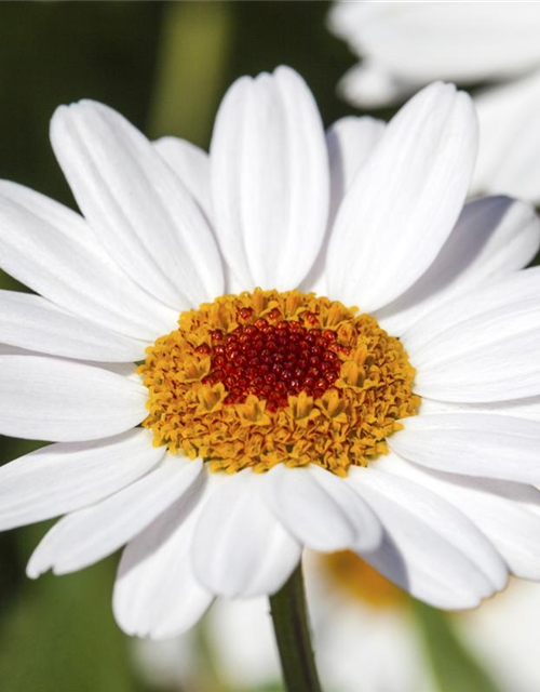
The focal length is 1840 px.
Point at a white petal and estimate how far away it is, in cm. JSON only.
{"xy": [403, 200], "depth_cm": 11.2}
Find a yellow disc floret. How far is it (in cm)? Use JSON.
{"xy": [277, 383], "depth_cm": 10.5}
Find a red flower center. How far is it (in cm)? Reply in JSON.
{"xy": [273, 359], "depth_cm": 10.6}
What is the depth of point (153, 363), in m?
0.108
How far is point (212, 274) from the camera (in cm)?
11.3
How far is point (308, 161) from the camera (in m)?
0.113
